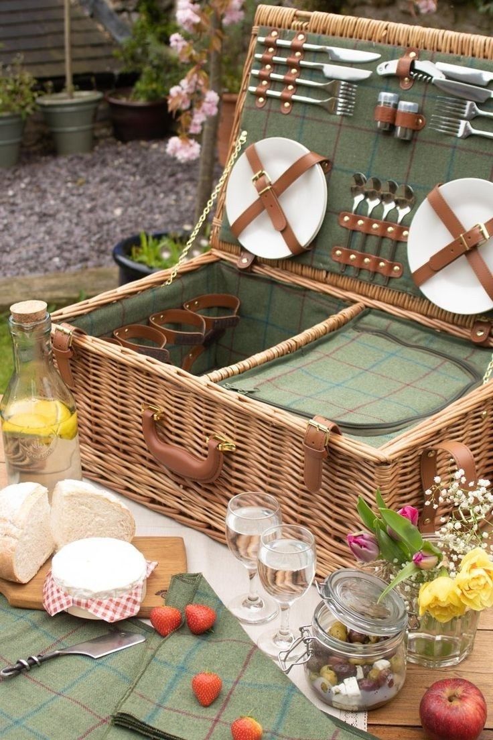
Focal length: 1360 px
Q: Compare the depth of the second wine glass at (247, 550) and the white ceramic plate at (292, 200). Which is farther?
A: white ceramic plate
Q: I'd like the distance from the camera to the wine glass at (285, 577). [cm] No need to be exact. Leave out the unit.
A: 144
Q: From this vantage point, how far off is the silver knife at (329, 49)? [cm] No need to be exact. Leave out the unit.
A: 203
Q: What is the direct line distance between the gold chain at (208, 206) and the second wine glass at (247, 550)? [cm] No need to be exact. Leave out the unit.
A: 75
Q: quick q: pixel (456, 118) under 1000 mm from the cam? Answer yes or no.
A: No
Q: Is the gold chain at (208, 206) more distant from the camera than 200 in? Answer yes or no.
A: No
